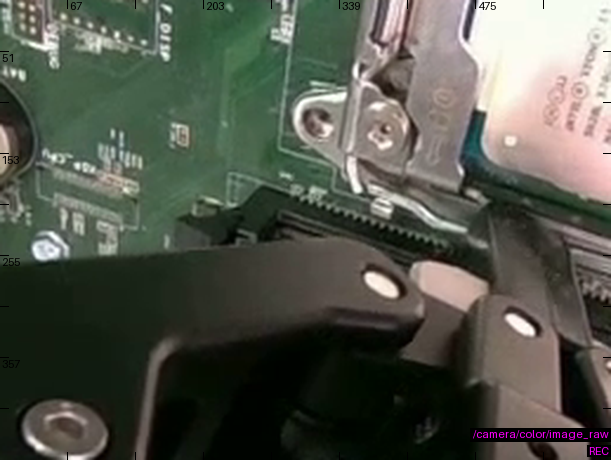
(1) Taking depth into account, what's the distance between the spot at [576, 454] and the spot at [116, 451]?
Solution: 47 millimetres
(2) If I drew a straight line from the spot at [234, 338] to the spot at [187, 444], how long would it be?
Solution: 13 millimetres
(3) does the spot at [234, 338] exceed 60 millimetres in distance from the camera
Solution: Yes
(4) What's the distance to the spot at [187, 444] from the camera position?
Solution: 98 millimetres
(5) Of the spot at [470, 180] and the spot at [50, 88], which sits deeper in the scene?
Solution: The spot at [50, 88]
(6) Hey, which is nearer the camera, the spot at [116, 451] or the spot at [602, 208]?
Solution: The spot at [116, 451]
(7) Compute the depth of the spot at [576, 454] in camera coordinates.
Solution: 94 millimetres
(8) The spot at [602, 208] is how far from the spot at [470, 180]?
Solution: 22 millimetres
